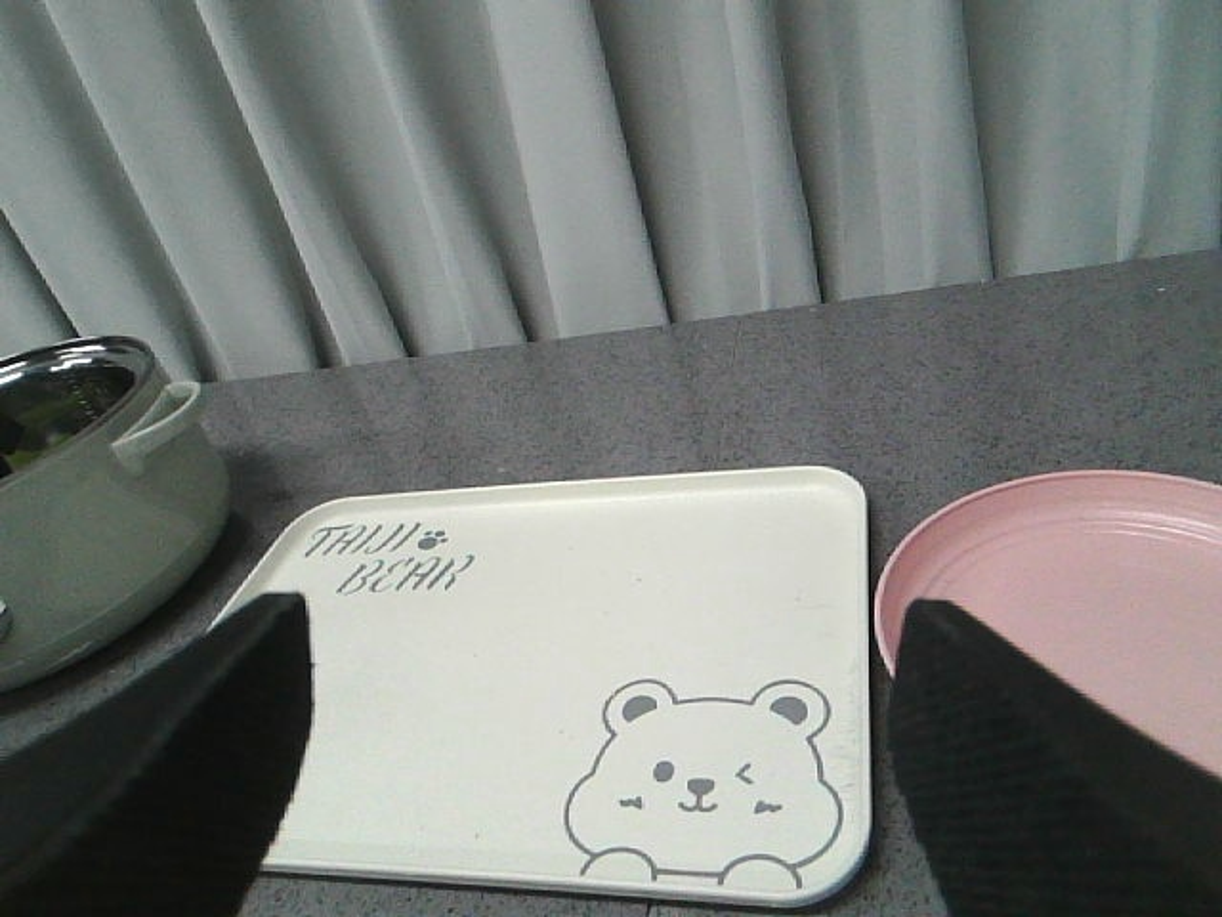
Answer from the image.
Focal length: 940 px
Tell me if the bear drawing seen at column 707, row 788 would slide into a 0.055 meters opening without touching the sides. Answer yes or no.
no
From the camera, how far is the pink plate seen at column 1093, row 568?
It's 45.0 centimeters away.
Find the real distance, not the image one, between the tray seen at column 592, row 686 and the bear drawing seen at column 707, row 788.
~8.6 centimeters
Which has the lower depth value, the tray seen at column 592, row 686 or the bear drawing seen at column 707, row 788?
I'd say the bear drawing.
